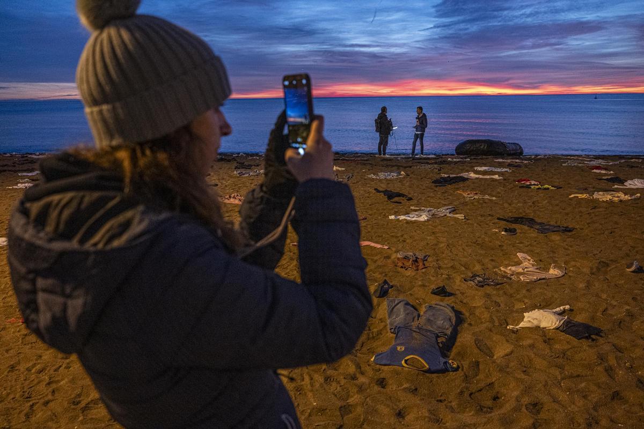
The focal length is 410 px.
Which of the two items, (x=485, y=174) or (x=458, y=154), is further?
(x=458, y=154)

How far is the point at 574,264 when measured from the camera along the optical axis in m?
6.70

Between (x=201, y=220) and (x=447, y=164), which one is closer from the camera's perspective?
(x=201, y=220)

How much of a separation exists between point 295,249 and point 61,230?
7.01 meters

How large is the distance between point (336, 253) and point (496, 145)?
22.9 meters

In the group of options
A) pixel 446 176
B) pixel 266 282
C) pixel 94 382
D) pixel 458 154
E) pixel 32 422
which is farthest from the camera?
pixel 458 154

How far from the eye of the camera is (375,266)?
6.88 metres

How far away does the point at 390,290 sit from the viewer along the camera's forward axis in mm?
6039

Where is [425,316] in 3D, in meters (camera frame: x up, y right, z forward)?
(-1.26, 1.28, 5.09)

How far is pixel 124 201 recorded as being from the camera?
896mm

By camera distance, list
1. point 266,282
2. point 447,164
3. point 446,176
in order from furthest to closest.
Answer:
1. point 447,164
2. point 446,176
3. point 266,282

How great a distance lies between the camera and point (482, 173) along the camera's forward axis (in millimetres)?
14547

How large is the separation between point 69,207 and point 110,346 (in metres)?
0.33

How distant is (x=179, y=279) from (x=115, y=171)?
33 cm

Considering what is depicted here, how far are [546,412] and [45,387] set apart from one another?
15.8 ft

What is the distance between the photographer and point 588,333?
471cm

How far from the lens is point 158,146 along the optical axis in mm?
1107

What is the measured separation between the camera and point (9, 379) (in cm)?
432

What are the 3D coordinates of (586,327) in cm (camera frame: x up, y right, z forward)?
(-131, 307, 480)

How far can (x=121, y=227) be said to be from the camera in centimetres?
86

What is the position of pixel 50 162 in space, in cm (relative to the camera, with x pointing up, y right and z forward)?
(13, -66, 100)

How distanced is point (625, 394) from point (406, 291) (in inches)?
107

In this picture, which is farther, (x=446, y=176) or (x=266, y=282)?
(x=446, y=176)
